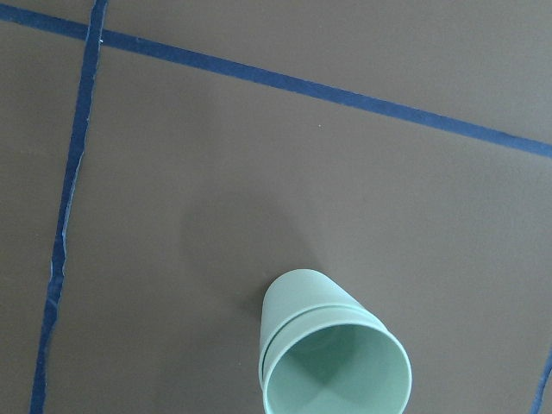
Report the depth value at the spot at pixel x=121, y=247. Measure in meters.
About 0.276 meters.

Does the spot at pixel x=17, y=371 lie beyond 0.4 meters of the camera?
no

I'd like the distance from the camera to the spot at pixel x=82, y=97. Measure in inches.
That's 10.2 inches.

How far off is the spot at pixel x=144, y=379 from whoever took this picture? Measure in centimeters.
29.1 centimeters.

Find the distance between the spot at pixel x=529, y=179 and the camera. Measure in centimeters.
Roughly 30.8 centimeters from the viewpoint.

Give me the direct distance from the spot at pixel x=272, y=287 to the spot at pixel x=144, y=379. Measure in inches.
Somewhere around 4.5 inches.

